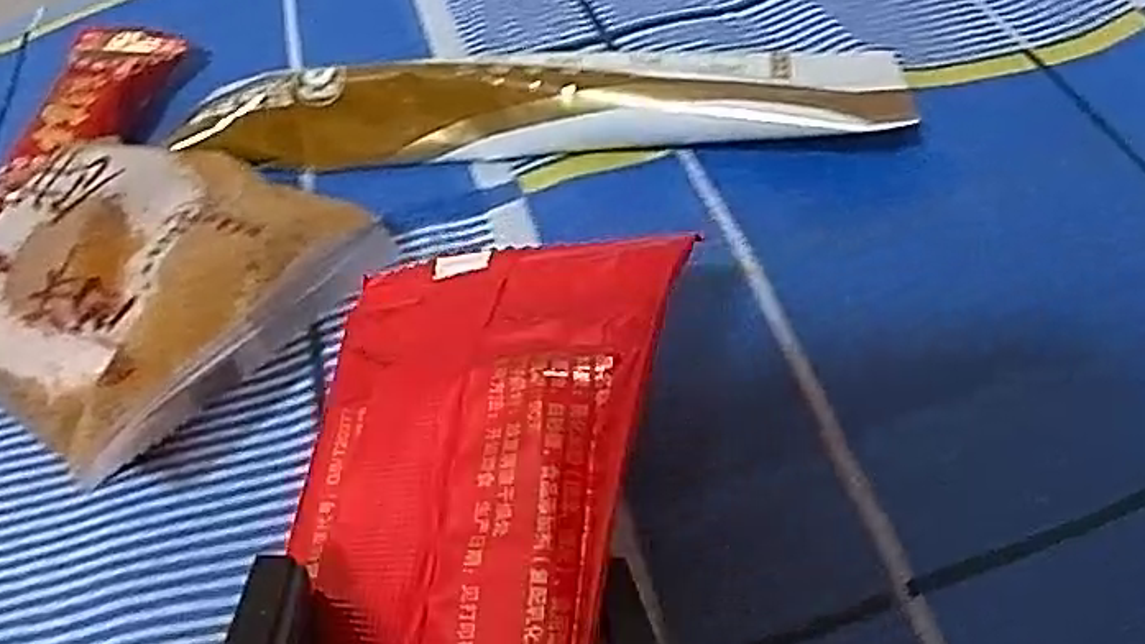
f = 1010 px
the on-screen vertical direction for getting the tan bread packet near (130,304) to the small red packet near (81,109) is up
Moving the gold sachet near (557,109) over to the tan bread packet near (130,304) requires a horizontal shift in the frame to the left.
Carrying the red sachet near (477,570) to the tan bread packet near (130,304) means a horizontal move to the left in the frame.
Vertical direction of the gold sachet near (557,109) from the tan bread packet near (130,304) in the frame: up
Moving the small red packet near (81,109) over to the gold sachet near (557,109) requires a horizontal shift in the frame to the right.
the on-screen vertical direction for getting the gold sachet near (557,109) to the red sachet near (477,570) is down
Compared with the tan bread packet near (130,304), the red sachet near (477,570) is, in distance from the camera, closer.
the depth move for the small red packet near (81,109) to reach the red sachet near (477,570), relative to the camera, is closer
